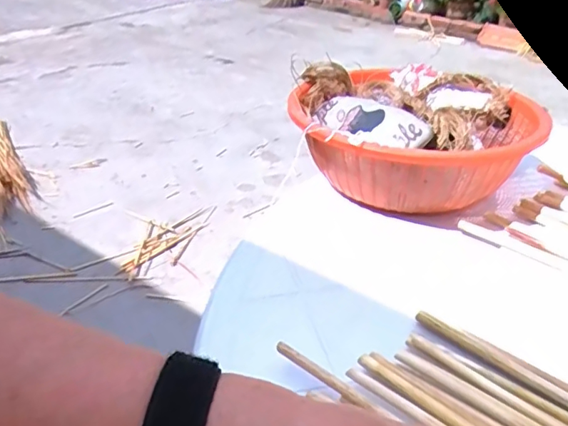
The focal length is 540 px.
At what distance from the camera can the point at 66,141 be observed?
2.14m

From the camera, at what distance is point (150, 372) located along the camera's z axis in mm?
200

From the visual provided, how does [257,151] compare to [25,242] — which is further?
[257,151]

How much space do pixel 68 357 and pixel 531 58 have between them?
2804mm

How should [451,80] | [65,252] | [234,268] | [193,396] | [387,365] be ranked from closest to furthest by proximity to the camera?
[193,396] → [387,365] → [234,268] → [451,80] → [65,252]

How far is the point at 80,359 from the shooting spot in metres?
0.20

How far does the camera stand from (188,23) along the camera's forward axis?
2.62 meters

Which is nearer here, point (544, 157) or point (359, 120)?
point (359, 120)

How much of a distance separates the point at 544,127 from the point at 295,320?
0.990 feet

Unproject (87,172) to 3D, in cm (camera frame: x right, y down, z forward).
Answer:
(-73.8, -15.3, 201.2)

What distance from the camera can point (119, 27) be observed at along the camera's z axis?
266.3cm

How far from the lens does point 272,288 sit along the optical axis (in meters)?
0.46

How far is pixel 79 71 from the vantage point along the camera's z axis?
102.00 inches

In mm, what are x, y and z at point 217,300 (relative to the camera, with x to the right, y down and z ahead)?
(-55, 74, 451)

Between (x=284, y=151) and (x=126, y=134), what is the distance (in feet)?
2.52

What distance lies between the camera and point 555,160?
0.63 metres

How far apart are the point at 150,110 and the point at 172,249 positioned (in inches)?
34.89

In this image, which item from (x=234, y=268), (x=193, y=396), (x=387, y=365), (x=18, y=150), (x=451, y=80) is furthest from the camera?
(x=18, y=150)

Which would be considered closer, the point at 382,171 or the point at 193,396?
the point at 193,396

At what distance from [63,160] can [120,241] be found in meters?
0.57

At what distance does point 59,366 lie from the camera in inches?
7.65

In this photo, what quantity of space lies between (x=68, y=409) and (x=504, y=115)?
534 millimetres

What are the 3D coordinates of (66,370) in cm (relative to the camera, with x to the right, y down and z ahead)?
(-7.9, 5.7, 19.4)
